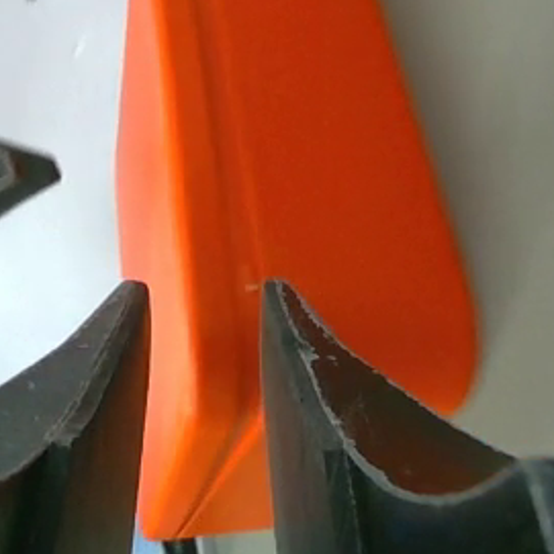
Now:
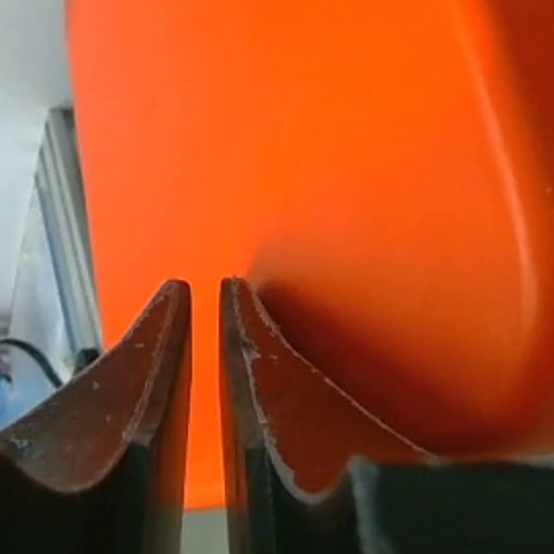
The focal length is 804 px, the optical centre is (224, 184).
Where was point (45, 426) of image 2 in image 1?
on the gripper
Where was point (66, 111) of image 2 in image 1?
hidden
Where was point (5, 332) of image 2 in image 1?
hidden
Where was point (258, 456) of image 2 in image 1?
on the gripper
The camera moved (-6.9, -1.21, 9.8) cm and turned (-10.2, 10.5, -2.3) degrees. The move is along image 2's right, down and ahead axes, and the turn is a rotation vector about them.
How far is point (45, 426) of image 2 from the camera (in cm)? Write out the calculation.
Match in image 1: it moves with the camera, so can't triangulate
Depth ~ 8.1 cm
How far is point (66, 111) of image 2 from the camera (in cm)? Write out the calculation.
Match in image 1: hidden, so can't triangulate
Depth ~ 63.5 cm
